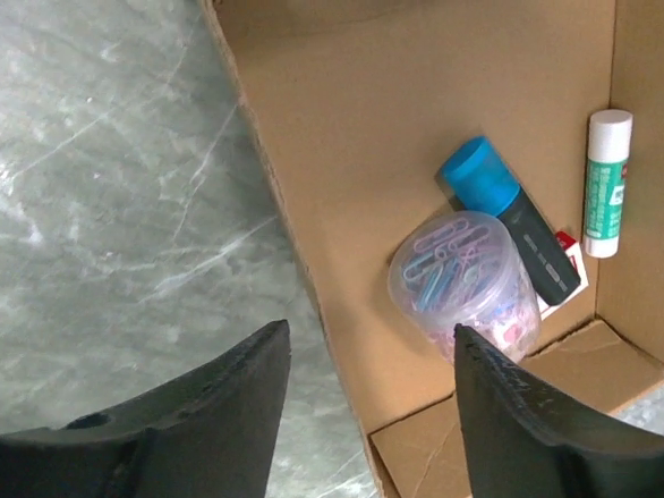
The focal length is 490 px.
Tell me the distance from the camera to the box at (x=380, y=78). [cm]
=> 19.5 cm.
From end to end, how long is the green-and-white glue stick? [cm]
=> 8.2 cm.
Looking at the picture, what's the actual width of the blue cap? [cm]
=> 2.5 cm.
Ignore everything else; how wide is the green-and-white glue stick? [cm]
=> 1.9 cm.
